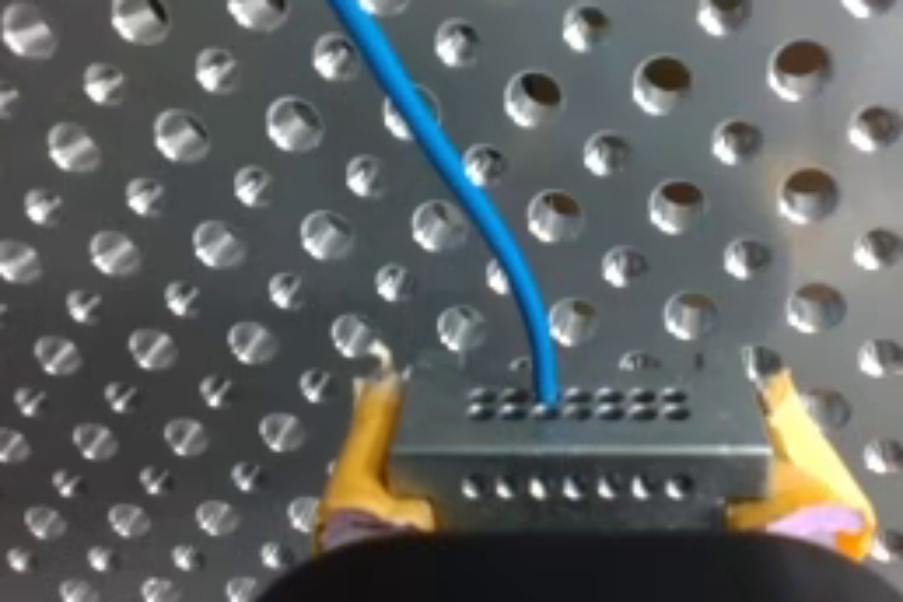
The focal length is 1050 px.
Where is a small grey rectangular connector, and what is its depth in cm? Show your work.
Location: (631, 460)
Edge pixels: (394, 441), (768, 464)
Size in pixels = √((768 − 394)² + (464 − 441)²) = 375 px
Real size ≈ 4.0 cm
Depth = focal length × real size ÷ size in pixels = 1050 × 4.0 ÷ 375 = 11.2 cm
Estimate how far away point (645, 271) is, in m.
0.174
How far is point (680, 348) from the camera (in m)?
0.179
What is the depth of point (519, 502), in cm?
11.6
